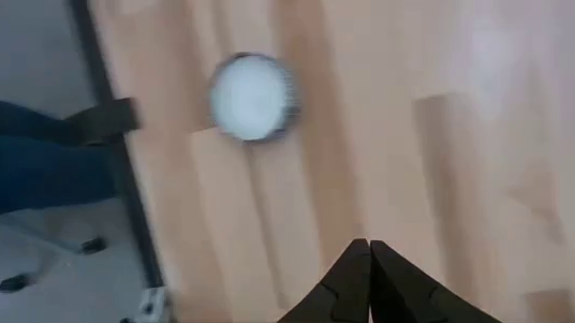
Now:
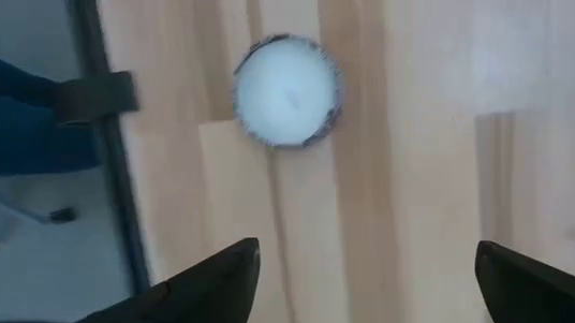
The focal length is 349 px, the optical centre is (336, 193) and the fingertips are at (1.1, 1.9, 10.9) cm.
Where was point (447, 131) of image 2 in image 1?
[391, 115]
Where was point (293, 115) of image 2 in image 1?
[257, 115]
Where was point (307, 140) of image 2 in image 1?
[271, 133]
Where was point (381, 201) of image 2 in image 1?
[342, 179]
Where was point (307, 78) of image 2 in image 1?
[264, 85]
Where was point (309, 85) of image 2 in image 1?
[266, 90]
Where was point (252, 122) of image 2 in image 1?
[226, 125]
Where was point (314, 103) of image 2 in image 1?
[273, 104]
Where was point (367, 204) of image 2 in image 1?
[332, 183]
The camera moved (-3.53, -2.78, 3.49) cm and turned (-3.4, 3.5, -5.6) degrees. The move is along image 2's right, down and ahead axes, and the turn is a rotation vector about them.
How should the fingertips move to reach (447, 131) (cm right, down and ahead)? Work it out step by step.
In image 1: (391, 115)
Lens distortion: small
Without the rotation = (391, 115) rotated by (3.4, -3.5, 5.6) degrees = (378, 98)
Parallax in x = 378 - 447 = -69 px
Pixels from centre = 378 - 336 = 42 px
Depth = (focal length · move right - pixels from centre · move ahead) / parallax = (349 · (-3.53) - 42 · 3.49) / (-69) = (-1231.97 - 146.58) / (-69) = -1378.55 / (-69) = 20.0 cm
Right of the camera = (x - centre x) · depth / focal length = (447 - 336) · 20.0 / 349 = 6.4 cm
Down from the camera = (y - centre y) · depth / focal length = (131 - 193) · 20.0 / 349 = -3.6 cm
From the fingertips = (right, down, depth) - fingertips = (6.4, -3.6, 20.0) - (1.1, 1.9, 10.9) = (5.3, -5.5, 9.1) cm
Between the fingers? no
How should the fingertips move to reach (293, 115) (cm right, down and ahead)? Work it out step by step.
In image 1: (257, 115)
Lens distortion: small
Without the rotation = (257, 115) rotated by (3.4, -3.5, 5.6) degrees = (242, 83)
Parallax in x = 242 - 293 = -51 px
Pixels from centre = 242 - 336 = -94 px
Depth = (focal length · move right - pixels from centre · move ahead) / parallax = (349 · (-3.53) - (-94) · 3.49) / (-51) = (-1231.97 - (-328.06)) / (-51) = -903.91 / (-51) = 17.7 cm
Right of the camera = (x - centre x) · depth / focal length = (293 - 336) · 17.7 / 349 = -2.2 cm
Down from the camera = (y - centre y) · depth / focal length = (115 - 193) · 17.7 / 349 = -4.0 cm
From the fingertips = (right, down, depth) - fingertips = (-2.2, -4.0, 17.7) - (1.1, 1.9, 10.9) = (-3.3, -5.9, 6.8) cm
Between the fingers? no
